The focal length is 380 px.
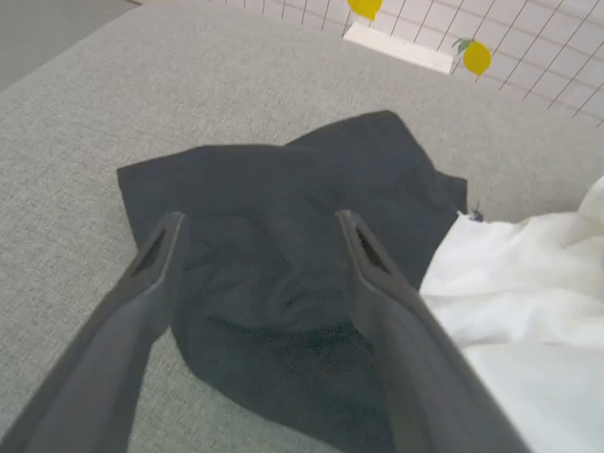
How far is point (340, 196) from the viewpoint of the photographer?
18.2cm

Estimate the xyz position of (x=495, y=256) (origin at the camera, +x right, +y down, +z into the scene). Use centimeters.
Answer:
(9.3, 1.4, 19.9)

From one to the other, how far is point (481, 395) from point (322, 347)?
105mm

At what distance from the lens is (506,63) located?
0.79m

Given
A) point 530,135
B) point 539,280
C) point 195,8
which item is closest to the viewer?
point 539,280

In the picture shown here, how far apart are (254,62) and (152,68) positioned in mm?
82

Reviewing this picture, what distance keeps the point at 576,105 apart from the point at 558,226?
2.472 feet

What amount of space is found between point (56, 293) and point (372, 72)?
28.3cm

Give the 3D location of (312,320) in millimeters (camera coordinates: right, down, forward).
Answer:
(4, 39, 166)

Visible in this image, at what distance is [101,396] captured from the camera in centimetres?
6.1

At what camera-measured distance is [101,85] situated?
255mm

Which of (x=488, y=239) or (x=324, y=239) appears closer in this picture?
(x=324, y=239)

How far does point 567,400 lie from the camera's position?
15.1 centimetres

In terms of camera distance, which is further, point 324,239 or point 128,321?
point 324,239

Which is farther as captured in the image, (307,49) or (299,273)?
(307,49)

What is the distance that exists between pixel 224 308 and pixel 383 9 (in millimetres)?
809

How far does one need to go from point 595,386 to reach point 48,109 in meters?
0.32

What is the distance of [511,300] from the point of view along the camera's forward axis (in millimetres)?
171

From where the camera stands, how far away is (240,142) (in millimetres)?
238

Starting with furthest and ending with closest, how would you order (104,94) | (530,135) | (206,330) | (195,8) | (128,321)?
1. (195,8)
2. (530,135)
3. (104,94)
4. (206,330)
5. (128,321)

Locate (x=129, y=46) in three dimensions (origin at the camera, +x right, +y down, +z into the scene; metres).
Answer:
(-0.146, -0.154, 0.294)

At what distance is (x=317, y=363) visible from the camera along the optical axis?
0.534 feet

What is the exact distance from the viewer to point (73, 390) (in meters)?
0.06
